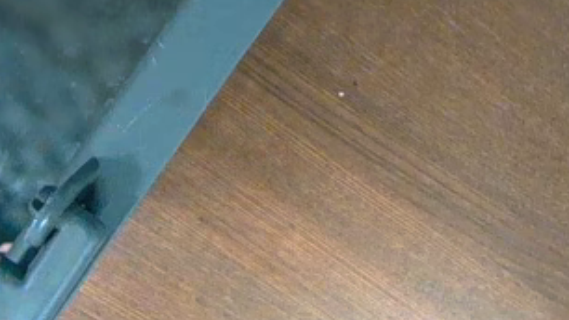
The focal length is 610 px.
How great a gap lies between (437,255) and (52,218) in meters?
0.335

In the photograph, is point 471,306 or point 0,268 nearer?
point 0,268

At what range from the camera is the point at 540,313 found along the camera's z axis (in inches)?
16.69

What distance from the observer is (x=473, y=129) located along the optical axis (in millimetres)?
407

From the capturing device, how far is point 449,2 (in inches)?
15.58

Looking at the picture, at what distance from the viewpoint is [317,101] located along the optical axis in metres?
0.405

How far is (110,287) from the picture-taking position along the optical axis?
0.424 metres

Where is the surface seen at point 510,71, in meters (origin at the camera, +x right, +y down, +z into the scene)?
(0.155, -0.060, 0.401)

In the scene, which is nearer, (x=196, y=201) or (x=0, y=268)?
(x=0, y=268)

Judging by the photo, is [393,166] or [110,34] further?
[393,166]

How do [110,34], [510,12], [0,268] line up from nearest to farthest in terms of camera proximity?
[0,268] < [110,34] < [510,12]

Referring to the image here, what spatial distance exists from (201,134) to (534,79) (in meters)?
0.230

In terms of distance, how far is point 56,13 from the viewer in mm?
369

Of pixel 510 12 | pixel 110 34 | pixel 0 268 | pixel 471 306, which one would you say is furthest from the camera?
pixel 471 306

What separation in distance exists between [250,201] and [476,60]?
182 millimetres

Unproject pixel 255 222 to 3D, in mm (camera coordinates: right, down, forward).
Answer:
(-19, 42, 417)

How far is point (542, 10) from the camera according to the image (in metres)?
0.395

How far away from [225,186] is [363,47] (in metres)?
0.132

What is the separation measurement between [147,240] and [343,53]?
0.601ft

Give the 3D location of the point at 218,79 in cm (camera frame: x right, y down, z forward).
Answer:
(-1.4, -1.8, 13.4)

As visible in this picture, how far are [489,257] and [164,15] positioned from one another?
0.272m

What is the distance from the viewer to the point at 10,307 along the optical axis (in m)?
0.131

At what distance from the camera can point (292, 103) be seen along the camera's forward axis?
40.6cm
